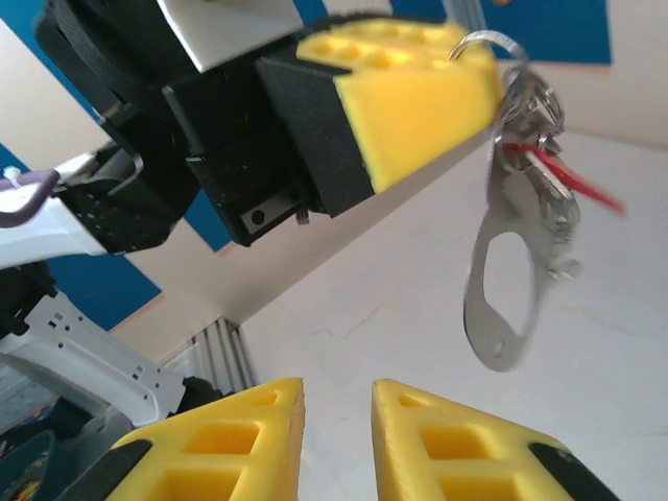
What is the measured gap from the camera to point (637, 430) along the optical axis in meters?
0.382

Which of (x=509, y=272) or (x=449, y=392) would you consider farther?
(x=509, y=272)

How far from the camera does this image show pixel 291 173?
16.4 centimetres

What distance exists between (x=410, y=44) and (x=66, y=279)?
766 mm

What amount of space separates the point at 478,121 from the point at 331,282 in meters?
0.663

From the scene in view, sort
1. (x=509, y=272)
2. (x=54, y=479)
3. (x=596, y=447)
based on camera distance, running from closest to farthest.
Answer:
(x=596, y=447) → (x=509, y=272) → (x=54, y=479)

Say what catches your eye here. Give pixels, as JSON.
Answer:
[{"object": "keyring", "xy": [515, 276]}, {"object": "key", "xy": [556, 183]}]

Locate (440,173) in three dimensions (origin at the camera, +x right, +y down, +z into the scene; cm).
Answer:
(24.0, -16.9, 90.2)

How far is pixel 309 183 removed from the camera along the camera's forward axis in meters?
0.164

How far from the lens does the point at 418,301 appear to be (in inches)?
24.71

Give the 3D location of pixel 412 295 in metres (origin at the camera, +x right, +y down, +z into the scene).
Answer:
(0.126, 0.071, 0.641)

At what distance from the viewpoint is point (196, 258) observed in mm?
775

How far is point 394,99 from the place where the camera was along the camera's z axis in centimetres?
10.7

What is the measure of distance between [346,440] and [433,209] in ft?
1.454

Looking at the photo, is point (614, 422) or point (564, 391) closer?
point (614, 422)

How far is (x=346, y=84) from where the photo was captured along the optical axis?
0.107 meters

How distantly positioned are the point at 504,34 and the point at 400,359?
24.23 inches

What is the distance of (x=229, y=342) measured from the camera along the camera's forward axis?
0.782 metres
